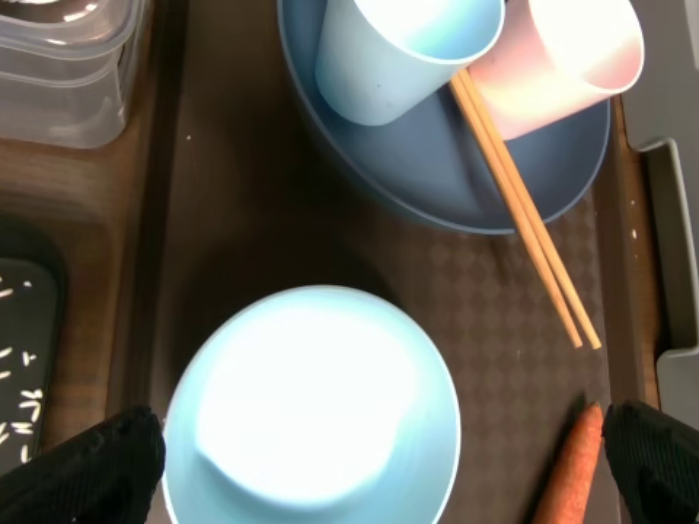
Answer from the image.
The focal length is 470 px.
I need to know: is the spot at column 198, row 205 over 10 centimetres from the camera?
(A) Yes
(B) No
(A) Yes

